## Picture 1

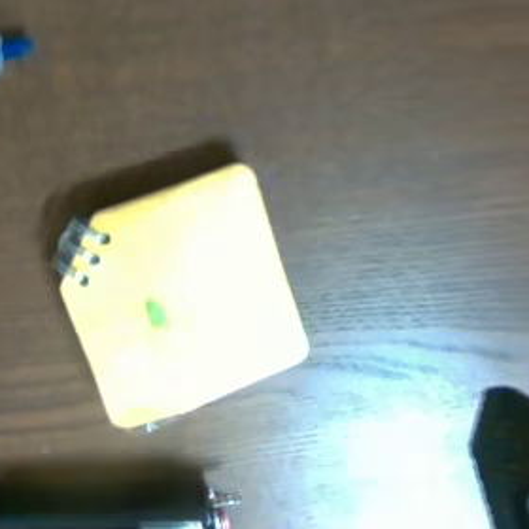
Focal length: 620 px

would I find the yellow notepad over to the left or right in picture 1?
left
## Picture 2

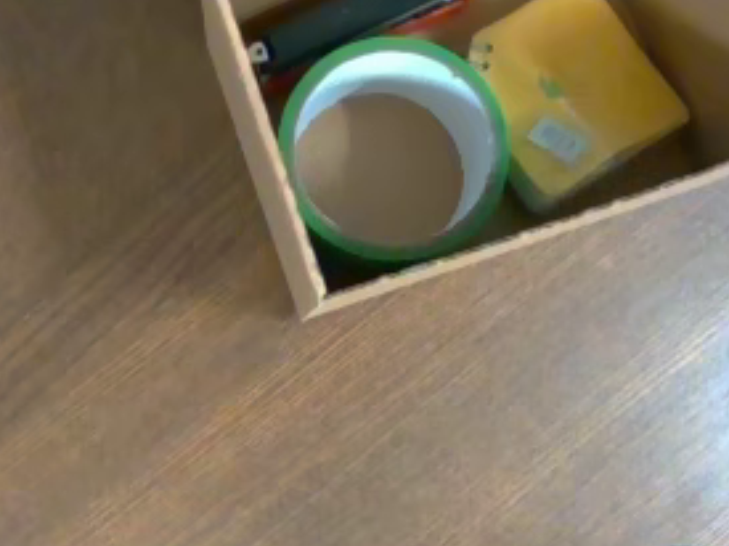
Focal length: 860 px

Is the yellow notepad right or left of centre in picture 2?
right
